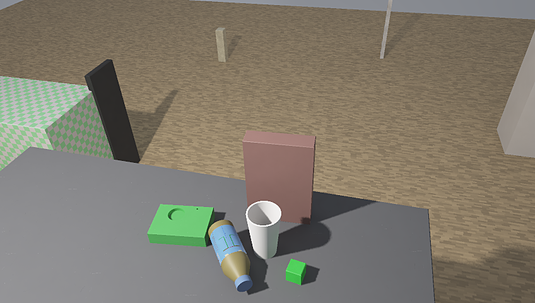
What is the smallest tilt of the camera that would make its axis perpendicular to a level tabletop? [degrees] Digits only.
53
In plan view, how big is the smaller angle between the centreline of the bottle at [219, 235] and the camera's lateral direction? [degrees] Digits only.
68
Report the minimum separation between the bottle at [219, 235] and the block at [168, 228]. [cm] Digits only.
0.4
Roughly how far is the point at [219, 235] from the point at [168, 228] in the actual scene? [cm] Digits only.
12.0
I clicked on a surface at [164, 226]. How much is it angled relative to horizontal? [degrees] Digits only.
0
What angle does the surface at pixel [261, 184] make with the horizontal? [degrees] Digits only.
90
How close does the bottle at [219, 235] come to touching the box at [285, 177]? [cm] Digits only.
5.6
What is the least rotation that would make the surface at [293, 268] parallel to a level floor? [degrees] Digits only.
1
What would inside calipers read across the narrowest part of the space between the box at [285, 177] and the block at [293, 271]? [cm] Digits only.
11.7
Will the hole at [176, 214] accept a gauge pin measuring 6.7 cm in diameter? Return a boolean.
false
